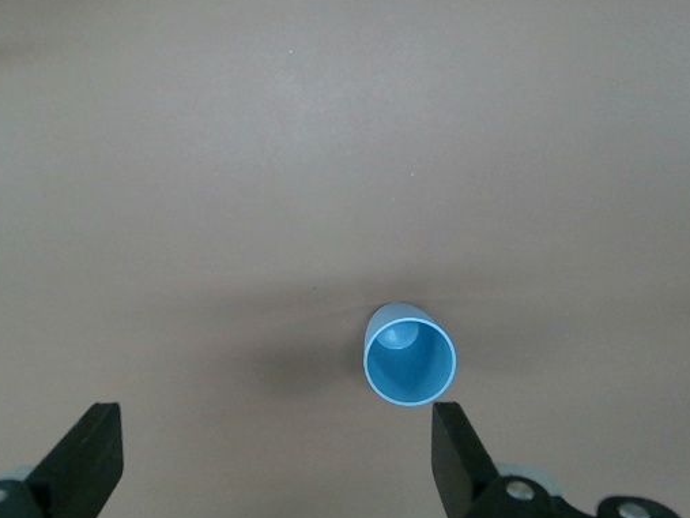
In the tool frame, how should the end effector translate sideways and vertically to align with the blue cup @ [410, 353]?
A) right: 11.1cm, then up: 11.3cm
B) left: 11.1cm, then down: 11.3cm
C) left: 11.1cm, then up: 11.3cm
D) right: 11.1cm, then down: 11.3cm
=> D) right: 11.1cm, then down: 11.3cm
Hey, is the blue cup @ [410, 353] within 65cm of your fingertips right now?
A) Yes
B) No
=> A) Yes
